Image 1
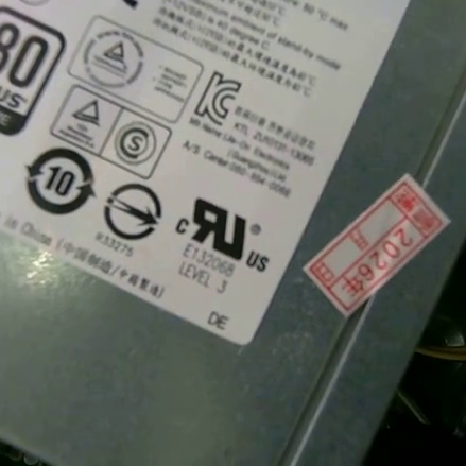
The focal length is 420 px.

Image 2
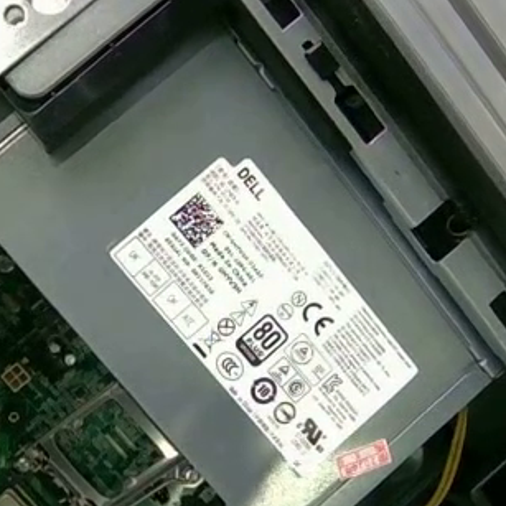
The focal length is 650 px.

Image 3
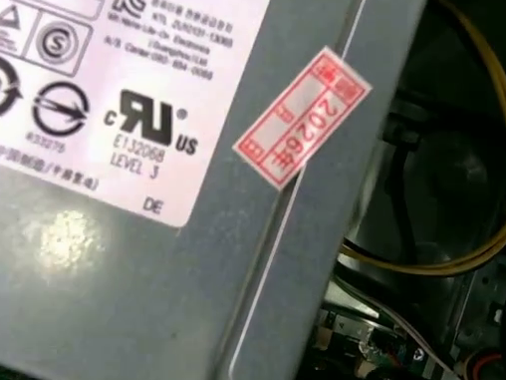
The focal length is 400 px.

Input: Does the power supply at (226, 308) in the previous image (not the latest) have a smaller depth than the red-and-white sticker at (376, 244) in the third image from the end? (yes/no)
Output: No.
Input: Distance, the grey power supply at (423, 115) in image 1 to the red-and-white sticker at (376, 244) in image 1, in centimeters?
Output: 1.5
